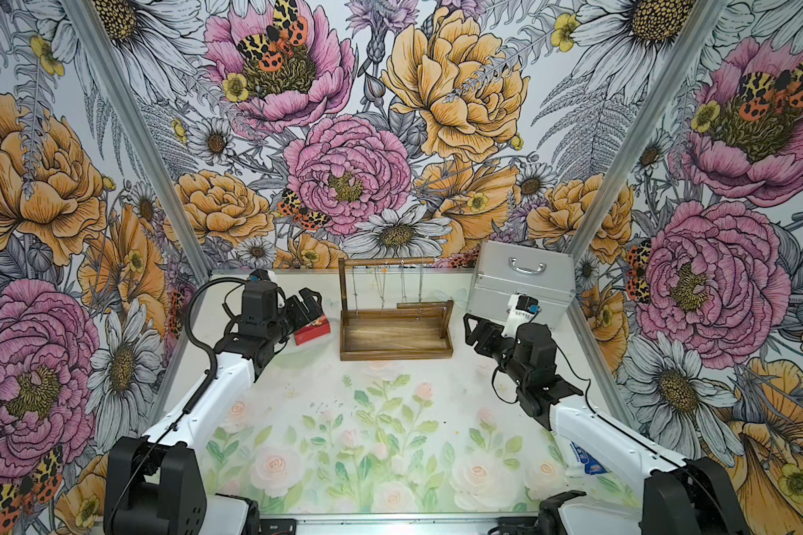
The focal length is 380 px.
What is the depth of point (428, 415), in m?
0.937
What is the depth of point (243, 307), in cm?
64.3
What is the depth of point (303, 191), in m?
1.053
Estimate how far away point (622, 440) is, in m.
0.504
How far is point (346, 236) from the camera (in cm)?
117.7
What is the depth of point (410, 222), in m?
1.138
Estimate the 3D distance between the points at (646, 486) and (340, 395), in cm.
65.5
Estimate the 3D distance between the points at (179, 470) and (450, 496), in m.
0.592
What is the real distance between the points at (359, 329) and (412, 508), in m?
0.480
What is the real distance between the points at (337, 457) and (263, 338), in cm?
37.1
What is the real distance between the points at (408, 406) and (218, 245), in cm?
77.3
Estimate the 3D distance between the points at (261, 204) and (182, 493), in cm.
83.8
